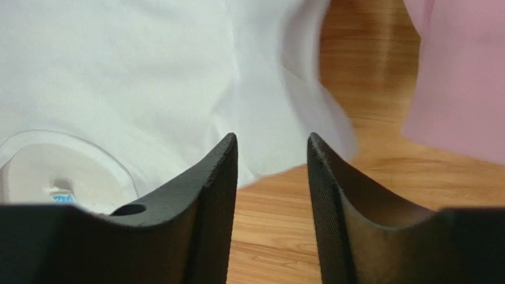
Q1. Distance the end effector must still advance to come level with the sleeve @ (283, 59)? Tell me briefly.
A1. Something like 8.8 centimeters.

Q2. left/right distance from the fingertips to the sleeve @ (283, 59)
Tell me briefly.
A2. Best guess: 0.6 centimeters right.

